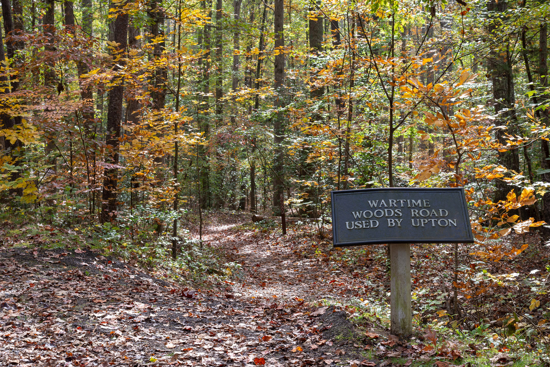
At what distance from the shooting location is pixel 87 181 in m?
7.86

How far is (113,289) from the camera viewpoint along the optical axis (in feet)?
18.1

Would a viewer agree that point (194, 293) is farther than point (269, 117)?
No

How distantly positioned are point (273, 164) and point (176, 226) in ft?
27.2

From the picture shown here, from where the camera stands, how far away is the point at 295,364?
357 centimetres

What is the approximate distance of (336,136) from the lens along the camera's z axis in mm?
10109

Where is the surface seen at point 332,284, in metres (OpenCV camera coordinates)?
(1.18, 2.06, 7.61)

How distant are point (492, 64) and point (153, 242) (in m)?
10.4

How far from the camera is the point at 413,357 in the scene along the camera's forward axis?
3477 mm

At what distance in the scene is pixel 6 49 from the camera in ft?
39.4

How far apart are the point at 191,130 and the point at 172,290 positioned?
4990 mm

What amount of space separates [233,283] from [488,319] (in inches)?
192

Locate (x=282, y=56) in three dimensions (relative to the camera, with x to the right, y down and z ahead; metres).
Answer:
(0.31, -5.51, 16.16)

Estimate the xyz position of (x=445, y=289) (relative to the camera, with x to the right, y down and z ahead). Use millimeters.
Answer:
(2322, 1443, 5070)

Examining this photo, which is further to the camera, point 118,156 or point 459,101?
point 118,156

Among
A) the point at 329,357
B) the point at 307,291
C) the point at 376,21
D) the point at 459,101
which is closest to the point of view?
the point at 329,357

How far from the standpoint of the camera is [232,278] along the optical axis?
837cm

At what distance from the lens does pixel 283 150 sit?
14.7 meters

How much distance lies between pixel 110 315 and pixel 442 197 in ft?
13.4

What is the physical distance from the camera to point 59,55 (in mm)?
7383

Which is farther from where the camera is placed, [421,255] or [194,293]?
[421,255]

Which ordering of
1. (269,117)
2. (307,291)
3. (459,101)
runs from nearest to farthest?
(459,101), (307,291), (269,117)

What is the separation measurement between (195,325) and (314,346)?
1.61m
